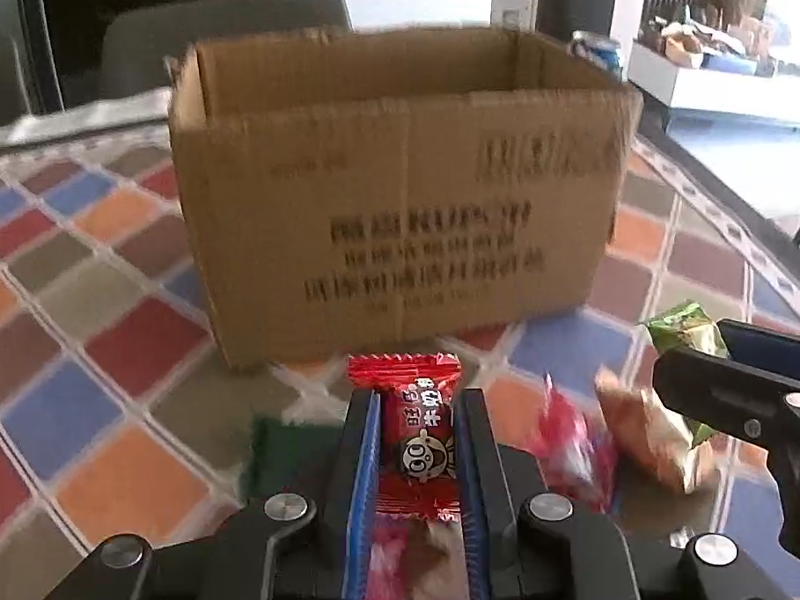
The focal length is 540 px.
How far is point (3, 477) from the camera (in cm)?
22.2
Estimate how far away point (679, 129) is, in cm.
236.0
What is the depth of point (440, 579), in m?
0.210
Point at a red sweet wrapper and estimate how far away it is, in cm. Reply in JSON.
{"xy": [420, 382], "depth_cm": 12.3}
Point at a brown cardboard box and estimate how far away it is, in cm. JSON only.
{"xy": [390, 187], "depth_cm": 24.2}
